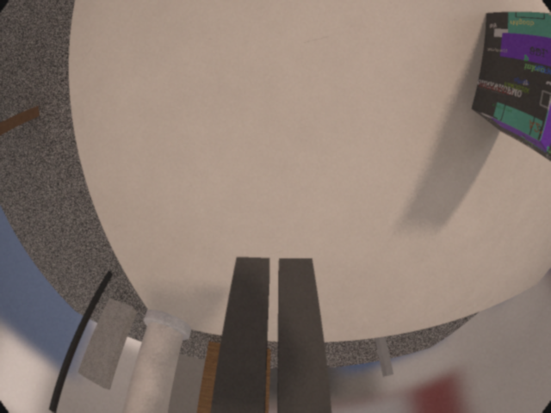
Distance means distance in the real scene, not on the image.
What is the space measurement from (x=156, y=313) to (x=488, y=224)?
1.678 ft

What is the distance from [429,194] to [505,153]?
0.385 feet

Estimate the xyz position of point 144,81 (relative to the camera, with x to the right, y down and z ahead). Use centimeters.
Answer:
(-8.8, -8.4, 10.4)

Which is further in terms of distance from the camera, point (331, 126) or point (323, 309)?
point (323, 309)

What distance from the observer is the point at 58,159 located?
880mm

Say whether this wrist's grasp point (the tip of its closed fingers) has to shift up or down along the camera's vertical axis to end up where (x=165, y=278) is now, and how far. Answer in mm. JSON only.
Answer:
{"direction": "down", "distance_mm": 64}

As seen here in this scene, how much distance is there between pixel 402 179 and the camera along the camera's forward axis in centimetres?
14.2

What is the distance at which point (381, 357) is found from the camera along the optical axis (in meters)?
1.44

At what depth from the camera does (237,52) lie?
0.10 meters

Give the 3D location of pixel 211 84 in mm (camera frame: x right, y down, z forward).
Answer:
(-39, -75, 109)

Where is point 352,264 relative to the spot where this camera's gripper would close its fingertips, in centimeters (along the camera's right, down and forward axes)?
(7.9, 3.5, 11.4)

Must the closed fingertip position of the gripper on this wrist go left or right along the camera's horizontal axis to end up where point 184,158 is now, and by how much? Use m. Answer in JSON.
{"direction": "left", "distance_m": 0.064}

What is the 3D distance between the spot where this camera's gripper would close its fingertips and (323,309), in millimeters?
213

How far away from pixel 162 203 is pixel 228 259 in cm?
8.2

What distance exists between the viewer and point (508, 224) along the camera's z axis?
16.9cm

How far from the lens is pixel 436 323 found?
1.123 feet

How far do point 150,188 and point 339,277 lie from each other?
0.20m

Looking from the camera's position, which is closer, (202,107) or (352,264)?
(202,107)

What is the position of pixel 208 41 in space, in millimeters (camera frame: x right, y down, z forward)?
(-40, -98, 93)

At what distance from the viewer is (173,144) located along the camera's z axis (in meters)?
0.13

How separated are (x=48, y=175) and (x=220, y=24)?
6.502ft

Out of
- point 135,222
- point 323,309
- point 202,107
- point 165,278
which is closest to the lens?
point 202,107

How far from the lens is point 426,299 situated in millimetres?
260

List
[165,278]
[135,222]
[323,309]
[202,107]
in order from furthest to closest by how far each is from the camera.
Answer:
[323,309]
[165,278]
[135,222]
[202,107]

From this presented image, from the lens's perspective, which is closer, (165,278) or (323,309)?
(165,278)

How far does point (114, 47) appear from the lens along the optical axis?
85 mm

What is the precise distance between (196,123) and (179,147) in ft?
0.07
